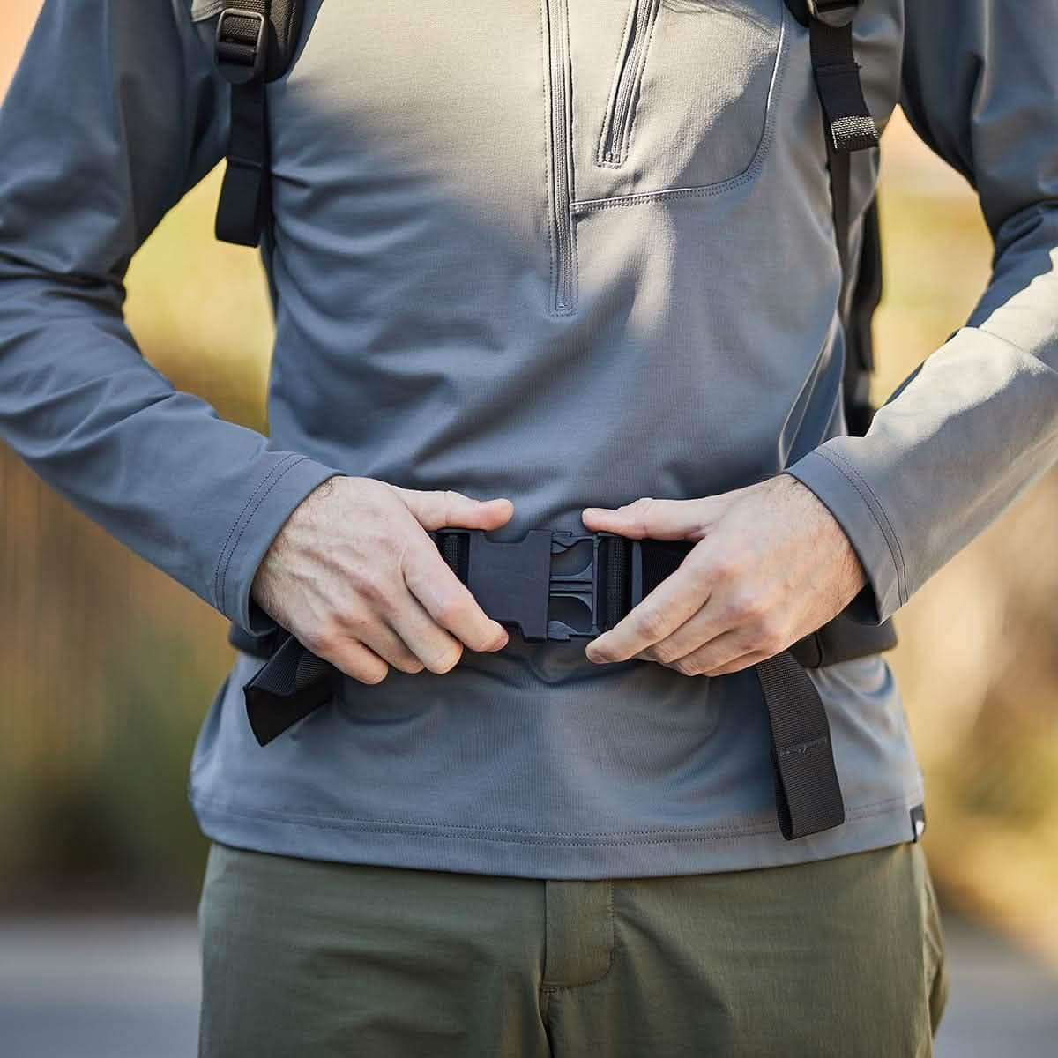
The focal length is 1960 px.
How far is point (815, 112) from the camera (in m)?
1.101
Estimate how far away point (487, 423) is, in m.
1.071
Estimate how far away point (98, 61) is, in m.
1.151
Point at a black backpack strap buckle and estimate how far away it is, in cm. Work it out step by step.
Pixel: (548, 577)
Edge pixels: (444, 559), (639, 591)
Apparent size = √((639 - 444)² + (591 - 559)²) = 198 px
Actual size ≈ 10.4 cm
Distance from the camera = focal length · actual size / apparent size = 1960 · 10.4 / 198 = 102.9 cm
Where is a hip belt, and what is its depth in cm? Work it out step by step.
Pixel: (592, 608)
Edge pixels: (233, 624), (889, 645)
Apparent size = √((889 - 233)² + (645 - 624)²) = 656 px
Actual size ≈ 34.7 cm
Distance from the camera = focal length · actual size / apparent size = 1960 · 34.7 / 656 = 103.7 cm
